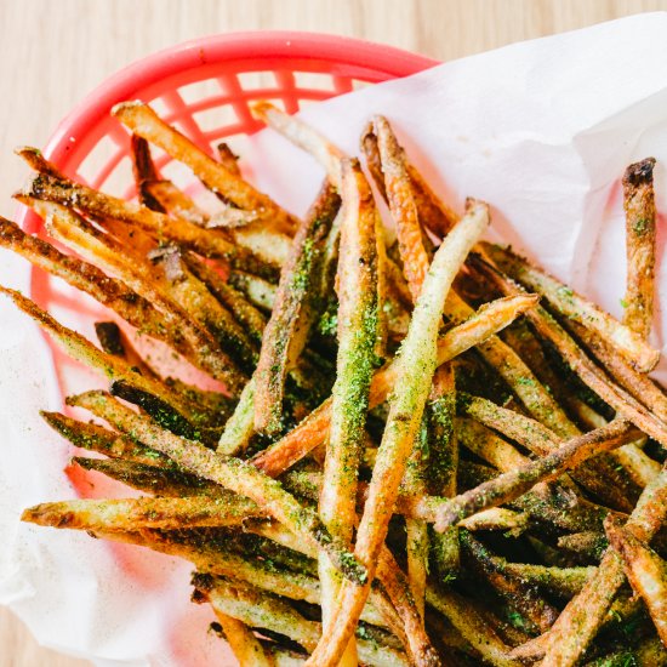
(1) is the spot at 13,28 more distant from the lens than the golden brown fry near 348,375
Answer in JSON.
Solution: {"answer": true}
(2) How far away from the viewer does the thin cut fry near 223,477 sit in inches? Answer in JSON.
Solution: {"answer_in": 11.3}
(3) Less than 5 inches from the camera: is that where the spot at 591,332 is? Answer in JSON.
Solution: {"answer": false}
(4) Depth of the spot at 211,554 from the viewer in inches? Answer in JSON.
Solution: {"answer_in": 12.0}
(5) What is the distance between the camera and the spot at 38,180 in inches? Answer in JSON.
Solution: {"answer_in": 12.8}
